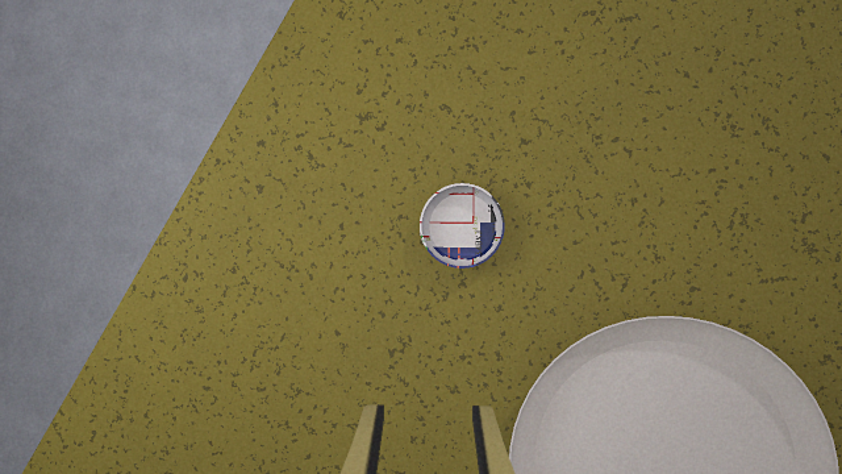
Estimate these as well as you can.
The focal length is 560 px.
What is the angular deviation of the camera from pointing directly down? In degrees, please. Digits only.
7

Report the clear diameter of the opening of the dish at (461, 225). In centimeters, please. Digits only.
6.0

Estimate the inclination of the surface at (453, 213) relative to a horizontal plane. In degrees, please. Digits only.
0

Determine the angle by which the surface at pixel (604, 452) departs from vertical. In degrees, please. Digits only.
90

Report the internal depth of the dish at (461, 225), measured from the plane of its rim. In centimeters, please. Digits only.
0.9

